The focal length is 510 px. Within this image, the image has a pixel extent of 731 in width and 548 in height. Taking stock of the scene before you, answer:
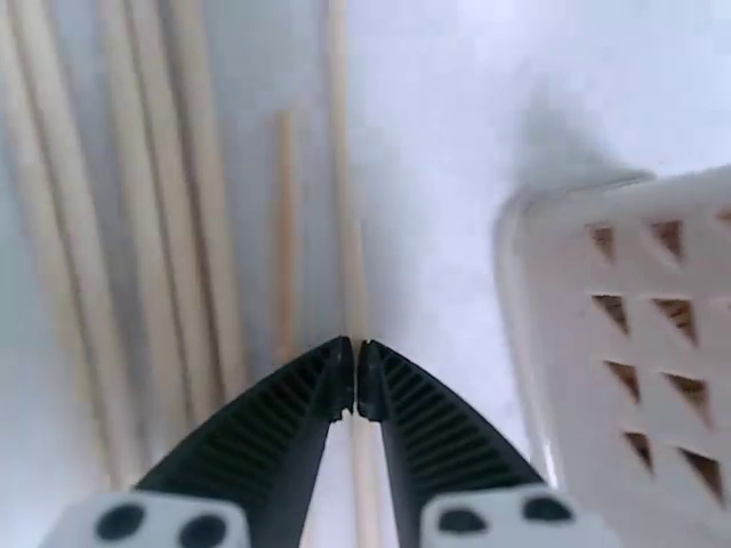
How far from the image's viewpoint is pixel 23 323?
12.0 centimetres

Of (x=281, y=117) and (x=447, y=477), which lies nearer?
(x=447, y=477)

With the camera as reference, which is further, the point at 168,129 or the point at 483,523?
the point at 168,129

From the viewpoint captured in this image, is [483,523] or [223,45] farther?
[223,45]

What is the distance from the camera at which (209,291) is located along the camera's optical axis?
0.134 metres

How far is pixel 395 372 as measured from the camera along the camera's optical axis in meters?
0.118

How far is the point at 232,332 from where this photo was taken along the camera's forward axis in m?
0.134

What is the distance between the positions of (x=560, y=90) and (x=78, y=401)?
158 millimetres

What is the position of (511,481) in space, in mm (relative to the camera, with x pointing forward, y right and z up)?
(86, 22, -34)

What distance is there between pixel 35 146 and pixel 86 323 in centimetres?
4.1

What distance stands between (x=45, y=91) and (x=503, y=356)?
138mm

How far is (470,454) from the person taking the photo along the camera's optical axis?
0.304 feet

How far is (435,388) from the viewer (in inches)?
4.39

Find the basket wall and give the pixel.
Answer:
[617,344]

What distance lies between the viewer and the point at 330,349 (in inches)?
5.00

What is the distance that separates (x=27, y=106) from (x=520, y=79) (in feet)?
0.419

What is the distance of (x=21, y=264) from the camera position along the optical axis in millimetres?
117

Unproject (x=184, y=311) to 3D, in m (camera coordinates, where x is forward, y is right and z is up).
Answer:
(0.130, -0.048, -0.009)
